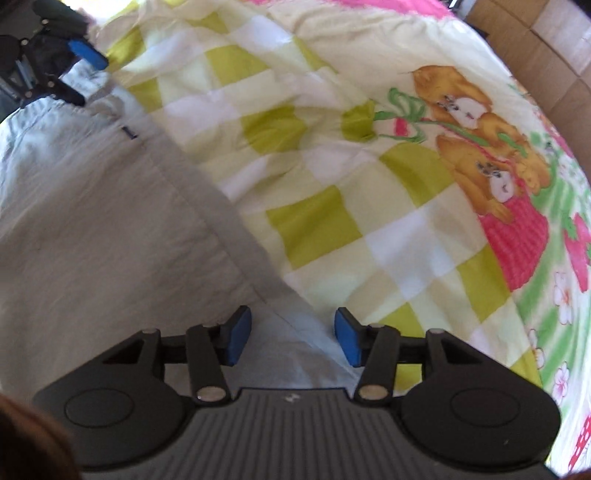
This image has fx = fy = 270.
### What's the range from the camera to the pants at pixel (92, 229)? Reply in plain English.
Roughly 158 mm.

### How much more remote from the camera is pixel (229, 47) than pixel (316, 224)? Reply in plain English.
Around 43 mm deeper.

### please estimate depth for pixel (336, 305)
Reply in plain English.
171 mm from the camera.

